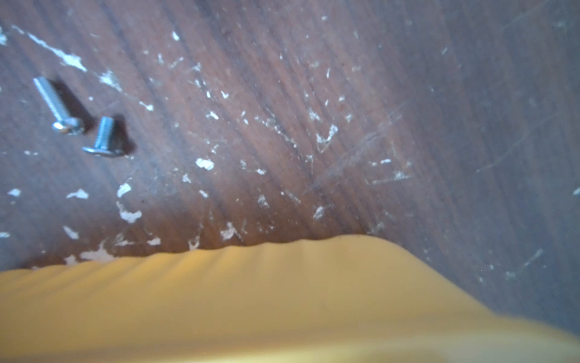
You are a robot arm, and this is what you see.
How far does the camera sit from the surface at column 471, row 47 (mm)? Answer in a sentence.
In camera coordinates, the surface at column 471, row 47 has a depth of 85 millimeters.

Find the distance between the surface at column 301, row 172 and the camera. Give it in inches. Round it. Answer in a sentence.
The surface at column 301, row 172 sits 4 inches from the camera.

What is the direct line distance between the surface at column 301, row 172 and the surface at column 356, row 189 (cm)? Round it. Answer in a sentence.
A string stretched from the surface at column 301, row 172 to the surface at column 356, row 189 would measure 3 centimeters.

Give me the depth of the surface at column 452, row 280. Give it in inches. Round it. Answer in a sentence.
The distance from the camera to the surface at column 452, row 280 is 4 inches.

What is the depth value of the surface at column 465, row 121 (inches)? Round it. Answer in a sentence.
From the lens, the surface at column 465, row 121 is about 3 inches away.

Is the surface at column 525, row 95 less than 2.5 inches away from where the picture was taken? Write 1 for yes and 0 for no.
0

